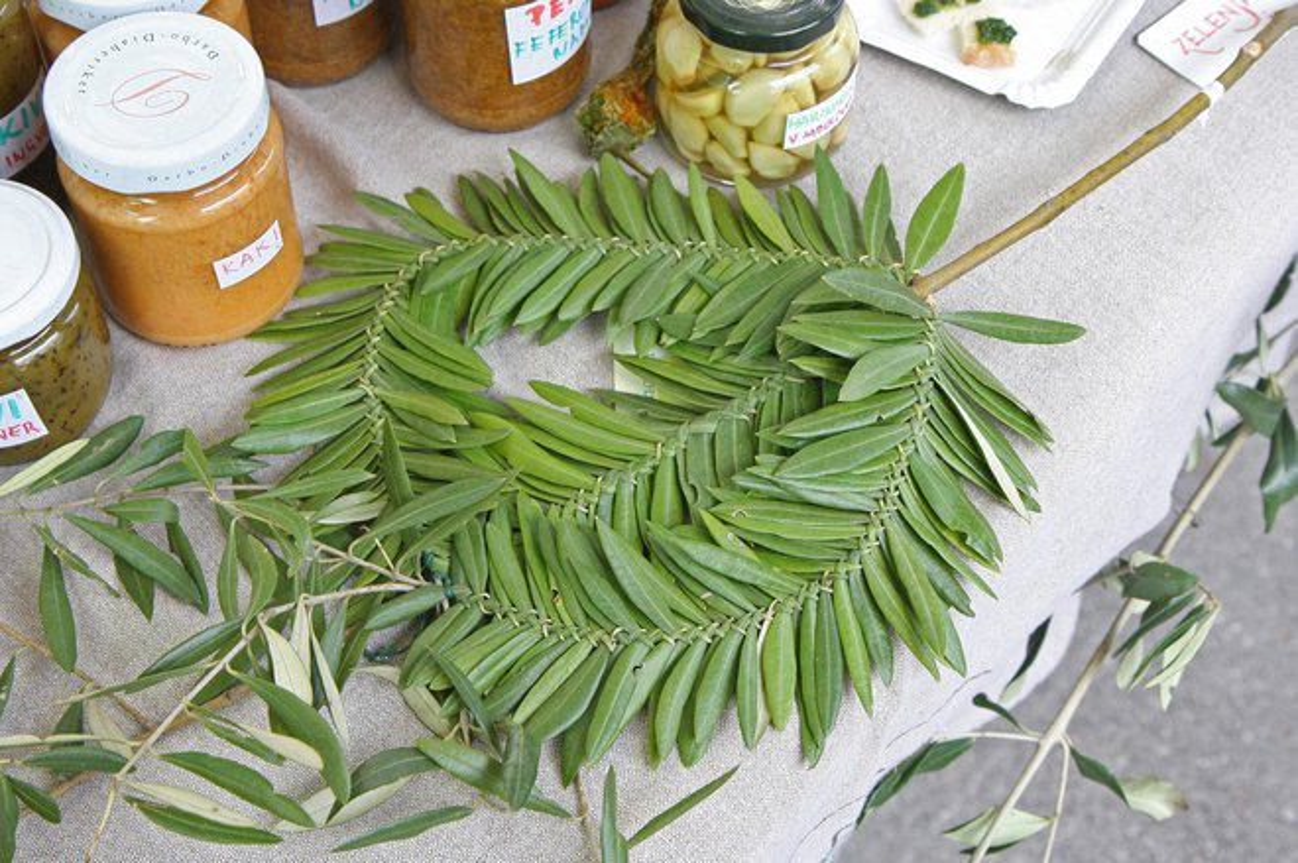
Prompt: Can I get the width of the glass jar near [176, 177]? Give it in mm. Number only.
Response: 72

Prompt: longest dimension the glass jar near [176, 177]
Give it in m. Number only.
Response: 0.109

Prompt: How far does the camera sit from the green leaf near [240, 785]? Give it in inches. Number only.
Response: 26.5

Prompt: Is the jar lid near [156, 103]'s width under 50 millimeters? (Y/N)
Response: N

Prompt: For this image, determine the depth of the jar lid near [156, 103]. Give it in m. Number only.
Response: 0.749

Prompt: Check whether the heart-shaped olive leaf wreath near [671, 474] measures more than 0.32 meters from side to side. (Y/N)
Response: N

